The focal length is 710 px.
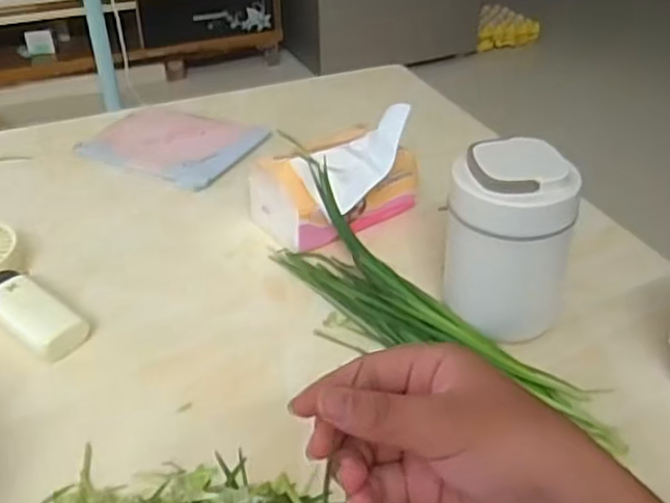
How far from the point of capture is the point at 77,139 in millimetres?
796

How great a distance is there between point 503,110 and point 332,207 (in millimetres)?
1492

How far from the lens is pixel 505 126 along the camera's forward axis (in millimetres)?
2001

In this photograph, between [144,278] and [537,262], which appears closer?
[537,262]

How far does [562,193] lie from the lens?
48.5cm

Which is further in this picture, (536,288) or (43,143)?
(43,143)

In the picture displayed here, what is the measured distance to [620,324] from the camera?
0.555 m

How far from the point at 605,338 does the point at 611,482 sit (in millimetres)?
290

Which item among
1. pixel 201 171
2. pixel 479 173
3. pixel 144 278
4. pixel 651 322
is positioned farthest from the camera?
pixel 201 171

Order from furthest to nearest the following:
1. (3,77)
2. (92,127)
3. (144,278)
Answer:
1. (3,77)
2. (92,127)
3. (144,278)

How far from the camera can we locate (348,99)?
90.6cm

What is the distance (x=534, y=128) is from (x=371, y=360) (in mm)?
1802

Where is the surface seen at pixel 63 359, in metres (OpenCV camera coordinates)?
(-0.200, 0.078, 0.533)

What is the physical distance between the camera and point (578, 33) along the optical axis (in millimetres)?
1931

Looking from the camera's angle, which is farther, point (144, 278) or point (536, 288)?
point (144, 278)

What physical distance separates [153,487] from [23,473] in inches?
3.35

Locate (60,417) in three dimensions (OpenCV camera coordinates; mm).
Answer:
(-186, 111, 492)

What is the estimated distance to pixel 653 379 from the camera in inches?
19.90

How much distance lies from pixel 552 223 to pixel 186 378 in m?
0.282

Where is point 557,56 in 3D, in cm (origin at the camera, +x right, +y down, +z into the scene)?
(62.1, -54.4, 193.3)

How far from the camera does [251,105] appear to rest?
2.934 ft

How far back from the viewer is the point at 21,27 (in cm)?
182.5

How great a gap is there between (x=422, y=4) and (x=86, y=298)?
1.458 m
